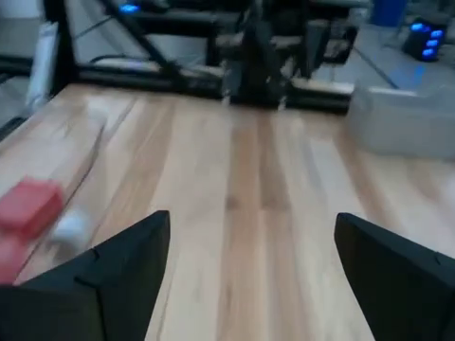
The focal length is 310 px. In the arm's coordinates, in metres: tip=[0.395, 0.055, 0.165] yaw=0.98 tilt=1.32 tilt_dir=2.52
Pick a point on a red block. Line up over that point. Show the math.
Red block: pixel (21, 214)
Spot straight below the gripper: below the image
Error right in the image ≈ -0.188 m
Error up in the image ≈ 0.131 m
Image right, in the arm's axes = (cos(yaw), sin(yaw)) = (cos(0.98), sin(0.98)) = (0.557, 0.830)
Image up, in the arm's axes = (-sin(yaw), cos(yaw)) = (-0.830, 0.557)
Move = error right × image right + error up × image up = -0.188 × (0.557, 0.830) + 0.131 × (-0.830, 0.557) = (-0.213, -0.083) m
New position = tip + move = (0.395, 0.055) + (-0.213, -0.083) = (0.182, -0.028) m
Distance to move = √((-0.213)² + (-0.083)²) = 0.229 m
Already lined up (within 0.02 m)? 0.229 ≥ 0.02, so no
